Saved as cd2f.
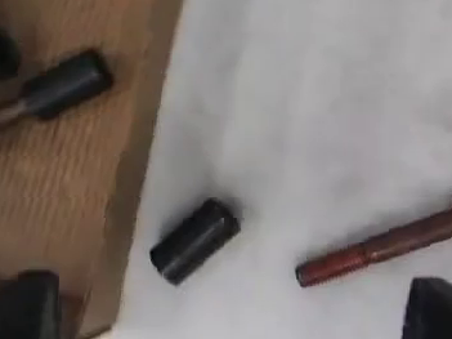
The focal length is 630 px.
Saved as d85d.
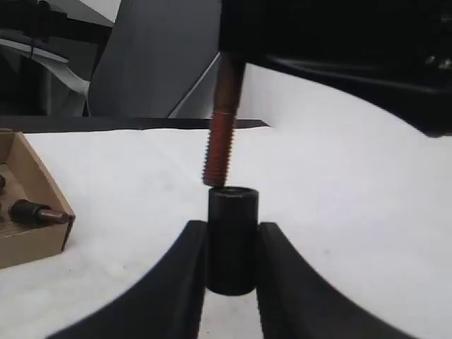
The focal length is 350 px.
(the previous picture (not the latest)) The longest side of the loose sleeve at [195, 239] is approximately thirty-eight millimetres.
